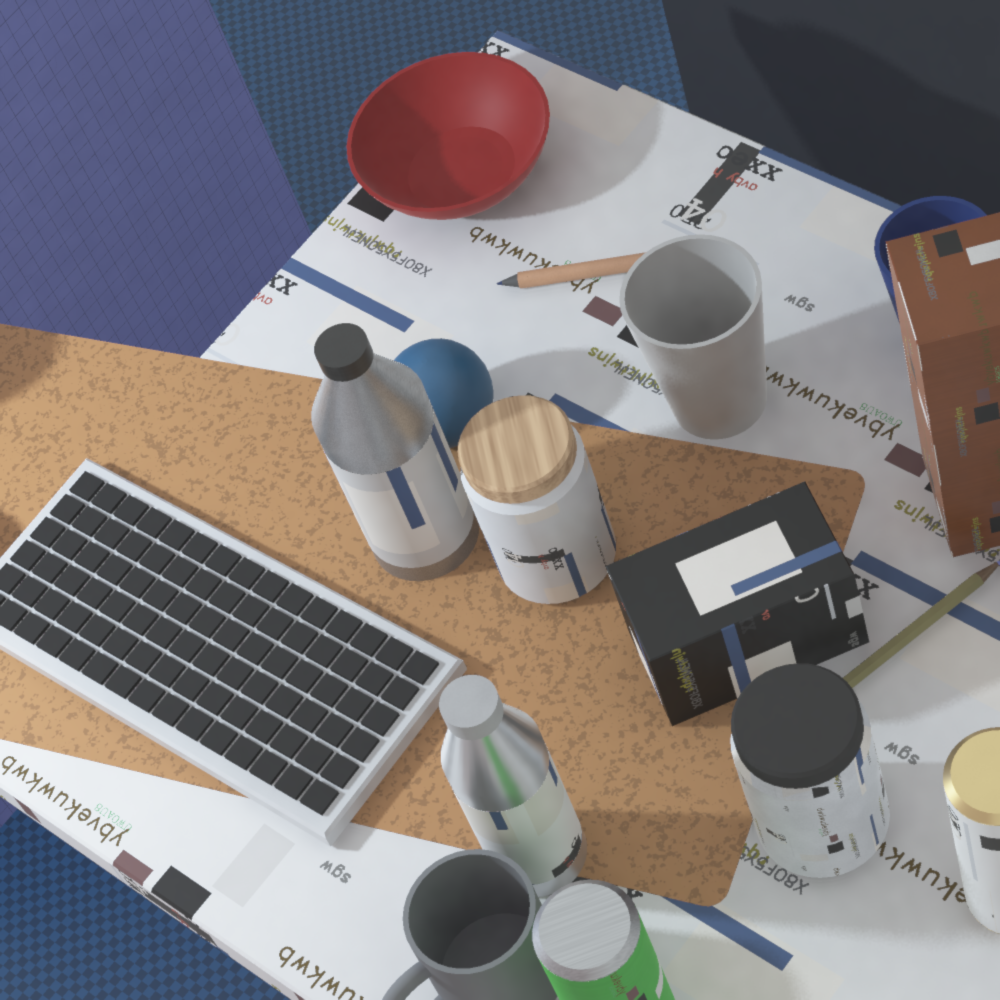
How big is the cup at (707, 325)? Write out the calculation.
Physical size ≈ 12.2 cm
Opposite edges: (665, 241), (755, 421)
Apparent size = √((755 − 665)² + (421 − 241)²) = 201 px
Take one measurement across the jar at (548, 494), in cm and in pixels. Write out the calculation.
Physical size ≈ 6.9 cm
Opposite edges: (478, 520), (594, 478)
Apparent size = √((594 − 478)² + (520 − 478)²) = 123 px
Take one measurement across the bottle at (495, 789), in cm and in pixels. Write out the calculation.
Physical size ≈ 5.2 cm
Opposite edges: (461, 806), (553, 762)
Apparent size = √((553 − 461)² + (806 − 762)²) = 102 px
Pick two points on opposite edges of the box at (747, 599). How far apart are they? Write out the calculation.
Physical size ≈ 12.2 cm
Opposite edges: (636, 647), (845, 558)
Apparent size = √((845 − 636)² + (647 − 558)²) = 227 px
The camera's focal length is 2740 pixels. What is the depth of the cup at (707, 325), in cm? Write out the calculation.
Distance from the camera = focal length × physical size / apparent size = 2740 × 12.2 / 201 = 166.3 cm
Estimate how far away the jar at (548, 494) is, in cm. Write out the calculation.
Distance from the camera = focal length × physical size / apparent size = 2740 × 6.9 / 123 = 153.7 cm
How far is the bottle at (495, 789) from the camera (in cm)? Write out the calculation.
Distance from the camera = focal length × physical size / apparent size = 2740 × 5.2 / 102 = 139.7 cm
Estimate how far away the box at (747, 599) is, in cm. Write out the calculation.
Distance from the camera = focal length × physical size / apparent size = 2740 × 12.2 / 227 = 147.3 cm
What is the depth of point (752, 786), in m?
1.382
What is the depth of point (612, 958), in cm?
130.2
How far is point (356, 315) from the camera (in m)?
1.737
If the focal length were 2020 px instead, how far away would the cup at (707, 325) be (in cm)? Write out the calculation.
Distance from the camera = focal length × physical size / apparent size = 2020 × 12.2 / 201 = 122.6 cm
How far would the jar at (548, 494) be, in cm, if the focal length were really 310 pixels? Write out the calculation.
Distance from the camera = focal length × physical size / apparent size = 310 × 6.9 / 123 = 17.4 cm
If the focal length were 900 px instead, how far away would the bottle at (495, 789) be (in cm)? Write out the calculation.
Distance from the camera = focal length × physical size / apparent size = 900 × 5.2 / 102 = 45.9 cm
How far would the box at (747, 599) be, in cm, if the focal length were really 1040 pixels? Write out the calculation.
Distance from the camera = focal length × physical size / apparent size = 1040 × 12.2 / 227 = 55.9 cm
